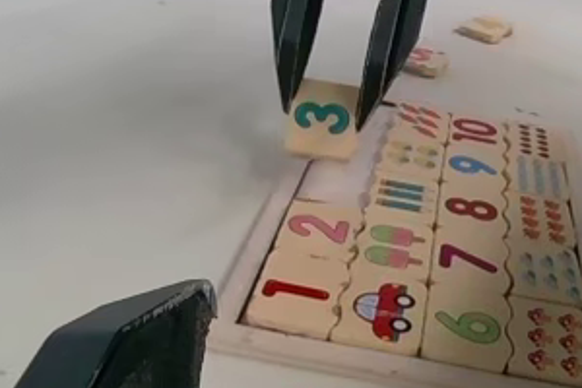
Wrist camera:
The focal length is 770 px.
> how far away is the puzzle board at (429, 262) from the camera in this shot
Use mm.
~273 millimetres
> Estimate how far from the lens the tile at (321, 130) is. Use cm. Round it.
~31 centimetres
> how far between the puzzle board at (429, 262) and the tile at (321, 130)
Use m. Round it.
~0.08 metres
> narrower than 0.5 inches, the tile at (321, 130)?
No
